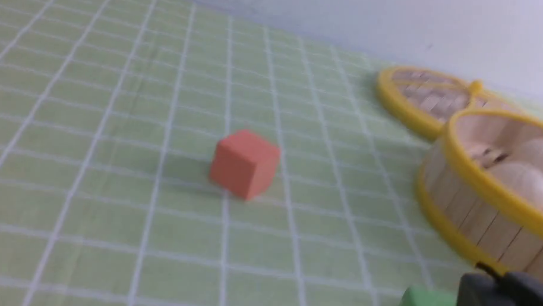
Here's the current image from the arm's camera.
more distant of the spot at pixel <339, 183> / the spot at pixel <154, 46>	spot at pixel <154, 46>
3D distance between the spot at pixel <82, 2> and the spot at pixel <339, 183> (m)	0.356
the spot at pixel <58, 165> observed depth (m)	0.351
